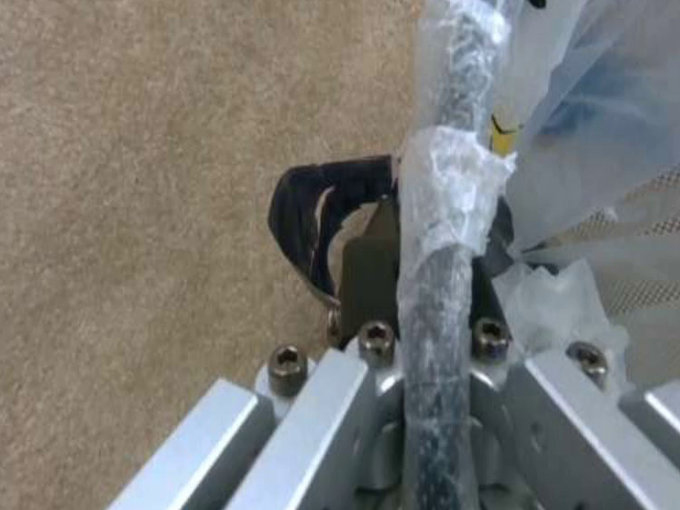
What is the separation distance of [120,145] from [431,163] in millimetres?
303

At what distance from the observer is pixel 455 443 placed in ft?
0.296

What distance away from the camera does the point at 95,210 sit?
0.320 metres

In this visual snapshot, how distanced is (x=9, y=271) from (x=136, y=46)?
150mm

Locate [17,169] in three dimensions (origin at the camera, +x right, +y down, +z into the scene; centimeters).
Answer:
(-22.5, -4.5, 31.5)

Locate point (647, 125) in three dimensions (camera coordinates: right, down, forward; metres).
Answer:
(0.144, -0.046, 0.196)

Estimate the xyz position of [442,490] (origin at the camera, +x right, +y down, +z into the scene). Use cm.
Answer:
(2.1, 3.6, 9.0)

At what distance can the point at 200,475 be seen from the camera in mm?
73

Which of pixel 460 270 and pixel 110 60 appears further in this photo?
pixel 110 60

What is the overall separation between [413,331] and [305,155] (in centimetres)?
27.7

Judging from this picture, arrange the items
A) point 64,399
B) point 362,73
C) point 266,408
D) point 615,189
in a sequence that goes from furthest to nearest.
point 362,73 → point 64,399 → point 615,189 → point 266,408

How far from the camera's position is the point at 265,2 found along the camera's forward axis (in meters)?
0.375

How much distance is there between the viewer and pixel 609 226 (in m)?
0.254

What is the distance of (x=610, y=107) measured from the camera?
7.91 inches

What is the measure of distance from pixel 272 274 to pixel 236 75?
126 mm

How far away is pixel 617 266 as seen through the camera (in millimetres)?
253

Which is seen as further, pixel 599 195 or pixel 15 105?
pixel 15 105

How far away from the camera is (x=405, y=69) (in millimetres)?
395

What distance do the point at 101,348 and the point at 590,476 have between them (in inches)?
12.30

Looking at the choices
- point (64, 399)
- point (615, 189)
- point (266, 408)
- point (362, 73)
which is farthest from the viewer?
point (362, 73)

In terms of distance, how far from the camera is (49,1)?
1.118 ft

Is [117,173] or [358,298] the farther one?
[117,173]

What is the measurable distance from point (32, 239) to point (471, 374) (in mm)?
321
